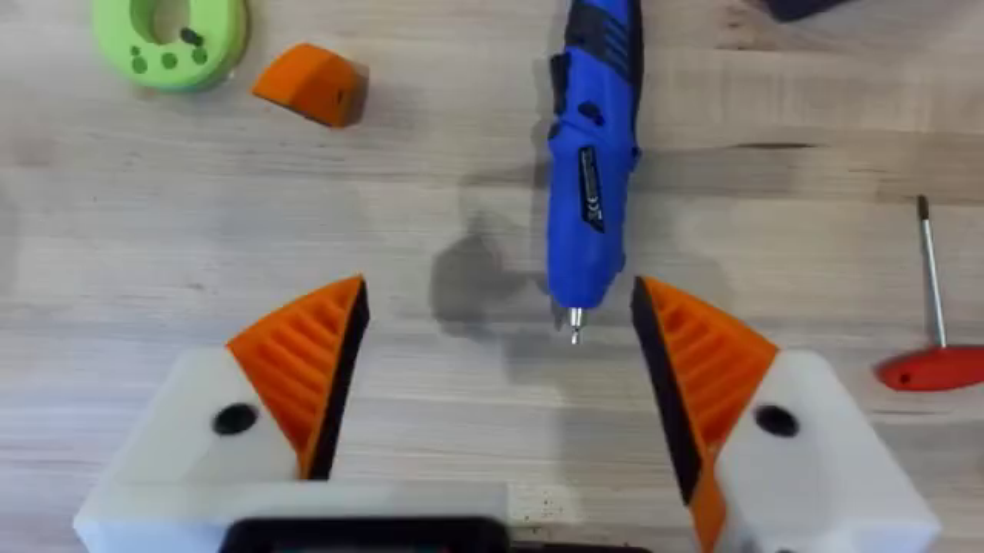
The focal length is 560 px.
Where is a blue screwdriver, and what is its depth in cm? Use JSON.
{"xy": [595, 71], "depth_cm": 32.0}
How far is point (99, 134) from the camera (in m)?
0.37
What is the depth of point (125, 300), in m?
0.38
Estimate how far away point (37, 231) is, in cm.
37.7
